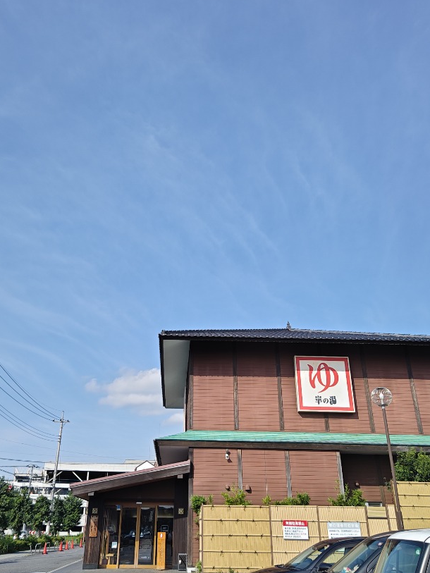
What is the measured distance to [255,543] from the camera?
1763 centimetres

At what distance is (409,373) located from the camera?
22973 millimetres

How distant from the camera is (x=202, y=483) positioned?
64.3 ft

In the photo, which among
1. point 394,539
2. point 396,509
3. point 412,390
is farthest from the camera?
point 412,390

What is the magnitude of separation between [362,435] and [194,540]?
8077 mm

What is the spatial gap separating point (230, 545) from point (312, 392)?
7.31 meters

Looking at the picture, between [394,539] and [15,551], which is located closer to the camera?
[394,539]

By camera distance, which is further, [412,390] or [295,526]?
[412,390]

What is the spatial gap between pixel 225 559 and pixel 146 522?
541 centimetres

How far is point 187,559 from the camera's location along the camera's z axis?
18862 mm

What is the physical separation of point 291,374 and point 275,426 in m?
2.44

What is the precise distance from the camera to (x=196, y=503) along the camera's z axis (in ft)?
62.3

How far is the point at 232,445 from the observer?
1993 centimetres

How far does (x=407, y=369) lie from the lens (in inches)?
907

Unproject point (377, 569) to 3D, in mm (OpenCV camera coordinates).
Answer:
(1881, 3291, 5879)

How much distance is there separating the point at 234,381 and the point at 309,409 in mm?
3427

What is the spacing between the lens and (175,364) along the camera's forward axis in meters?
26.4

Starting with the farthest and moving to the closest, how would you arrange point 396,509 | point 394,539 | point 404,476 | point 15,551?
point 15,551
point 404,476
point 396,509
point 394,539

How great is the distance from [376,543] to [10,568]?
75.2 ft

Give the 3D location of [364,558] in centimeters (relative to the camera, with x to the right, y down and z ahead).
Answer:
(211, 387, 717)

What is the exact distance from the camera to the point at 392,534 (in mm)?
6241

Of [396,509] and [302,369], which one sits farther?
[302,369]

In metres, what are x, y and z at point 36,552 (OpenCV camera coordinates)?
(-15.19, 22.63, 41.93)
